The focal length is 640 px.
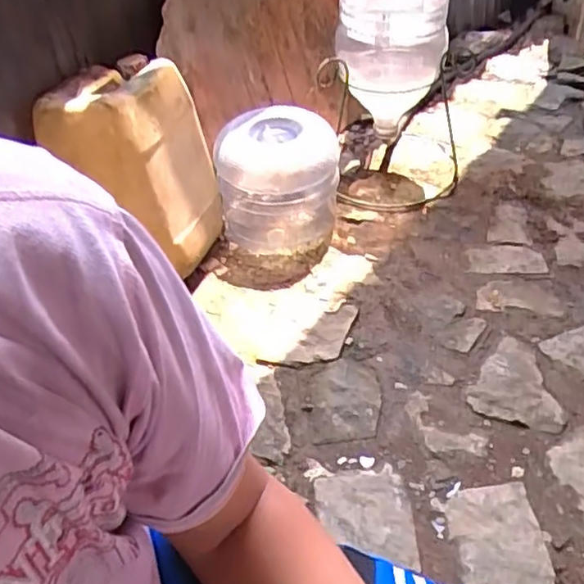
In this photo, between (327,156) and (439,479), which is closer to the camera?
(439,479)

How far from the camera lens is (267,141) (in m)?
1.295

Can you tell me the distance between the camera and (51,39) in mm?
1166

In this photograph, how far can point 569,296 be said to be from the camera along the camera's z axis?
1301 millimetres

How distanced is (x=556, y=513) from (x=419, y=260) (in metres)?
0.586

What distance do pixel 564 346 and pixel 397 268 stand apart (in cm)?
36.3

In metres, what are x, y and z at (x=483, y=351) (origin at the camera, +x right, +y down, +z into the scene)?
(0.358, 0.112, 1.200)

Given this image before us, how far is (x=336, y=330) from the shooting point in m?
1.223

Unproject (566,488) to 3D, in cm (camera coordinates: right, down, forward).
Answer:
(42.6, 30.5, 100.1)

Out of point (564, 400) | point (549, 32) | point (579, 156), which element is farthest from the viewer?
point (549, 32)

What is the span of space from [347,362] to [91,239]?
94.3 cm

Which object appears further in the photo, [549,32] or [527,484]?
[549,32]

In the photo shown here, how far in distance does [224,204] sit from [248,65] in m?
0.358

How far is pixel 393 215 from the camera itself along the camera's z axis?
58.57 inches

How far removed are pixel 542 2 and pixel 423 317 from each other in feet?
5.212

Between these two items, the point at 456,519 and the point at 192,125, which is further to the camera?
the point at 192,125

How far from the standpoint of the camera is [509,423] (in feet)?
3.555

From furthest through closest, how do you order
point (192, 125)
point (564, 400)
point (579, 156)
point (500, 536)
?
1. point (579, 156)
2. point (192, 125)
3. point (564, 400)
4. point (500, 536)

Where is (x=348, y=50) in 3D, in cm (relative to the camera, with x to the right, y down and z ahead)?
(11.9, -50.7, 134.2)

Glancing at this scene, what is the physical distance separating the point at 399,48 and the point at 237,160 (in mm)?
412

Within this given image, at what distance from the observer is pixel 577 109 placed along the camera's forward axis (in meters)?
1.843

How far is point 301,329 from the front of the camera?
1.227m

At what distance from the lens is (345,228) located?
1.439 meters
